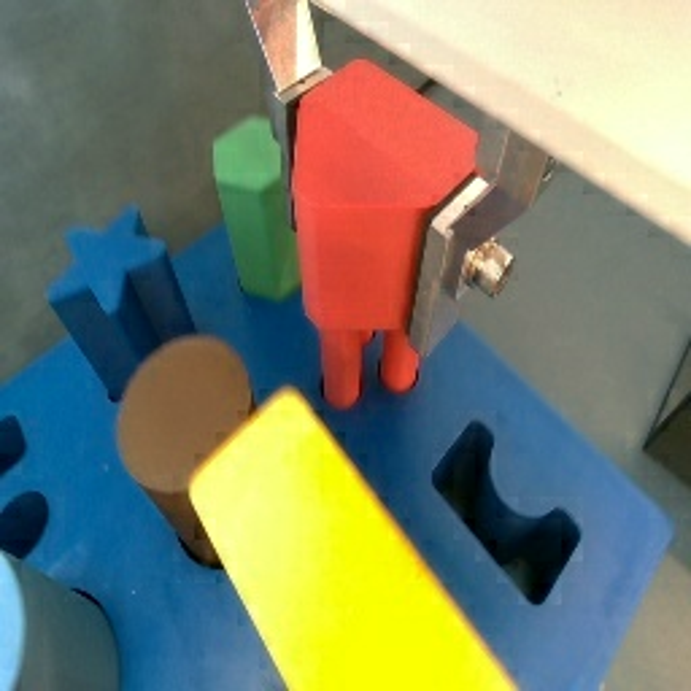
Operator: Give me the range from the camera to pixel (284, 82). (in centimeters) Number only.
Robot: 12.7
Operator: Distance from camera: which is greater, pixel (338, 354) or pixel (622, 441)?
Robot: pixel (622, 441)
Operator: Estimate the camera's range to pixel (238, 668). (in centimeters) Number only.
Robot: 14.0
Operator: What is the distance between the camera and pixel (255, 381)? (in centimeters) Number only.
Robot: 19.2
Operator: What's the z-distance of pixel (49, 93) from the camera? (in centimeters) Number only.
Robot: 23.0
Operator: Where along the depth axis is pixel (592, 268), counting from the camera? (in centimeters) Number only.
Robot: 28.5
